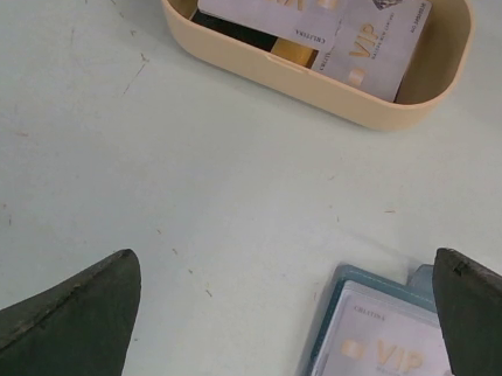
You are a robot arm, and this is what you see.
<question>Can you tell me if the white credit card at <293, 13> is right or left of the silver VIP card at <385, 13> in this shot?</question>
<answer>left</answer>
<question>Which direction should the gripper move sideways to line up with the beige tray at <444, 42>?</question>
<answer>right</answer>
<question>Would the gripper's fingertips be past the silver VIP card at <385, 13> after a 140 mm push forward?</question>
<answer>No</answer>
